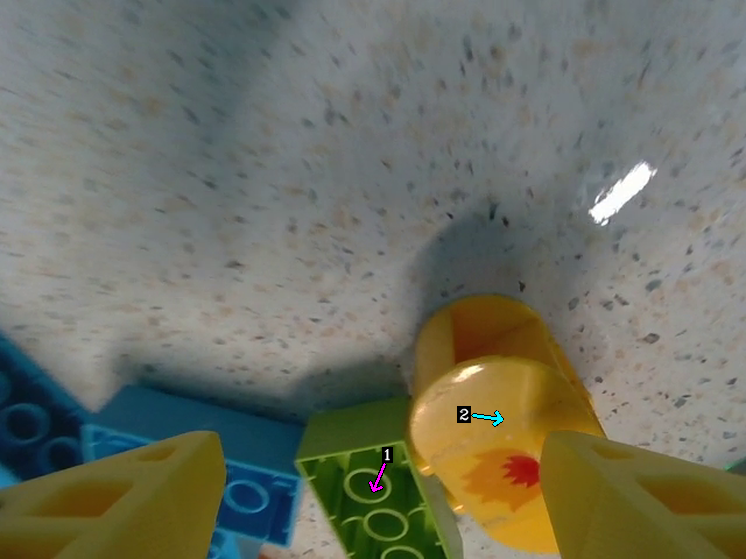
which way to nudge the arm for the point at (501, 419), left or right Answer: Confirmed: right.
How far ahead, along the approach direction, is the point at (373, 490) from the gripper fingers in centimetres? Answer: 2 cm in the pointing direction.
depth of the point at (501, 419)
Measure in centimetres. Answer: Looks like 10 cm.
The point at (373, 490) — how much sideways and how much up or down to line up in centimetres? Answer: Shift 0 cm to the left and 4 cm down.
